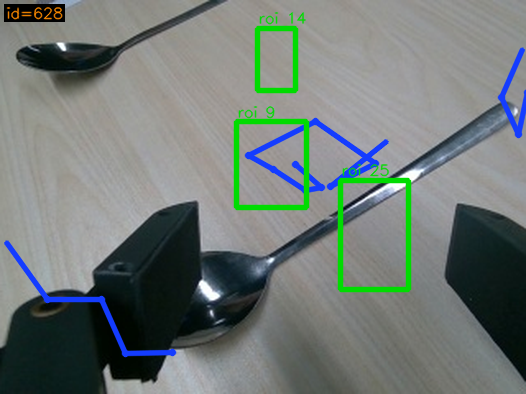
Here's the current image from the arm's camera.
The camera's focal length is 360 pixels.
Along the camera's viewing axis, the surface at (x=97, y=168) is 18.5 cm out.
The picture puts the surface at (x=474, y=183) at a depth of 14.5 cm.
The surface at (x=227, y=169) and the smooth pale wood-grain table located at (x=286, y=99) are 5.0 cm apart.
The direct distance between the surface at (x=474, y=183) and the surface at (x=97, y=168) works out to 17.7 cm.
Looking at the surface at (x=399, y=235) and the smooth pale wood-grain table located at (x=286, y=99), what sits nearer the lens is the surface at (x=399, y=235).
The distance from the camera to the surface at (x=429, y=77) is 17.7 cm.
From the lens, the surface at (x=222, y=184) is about 16.8 cm away.
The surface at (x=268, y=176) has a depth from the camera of 16.5 cm.
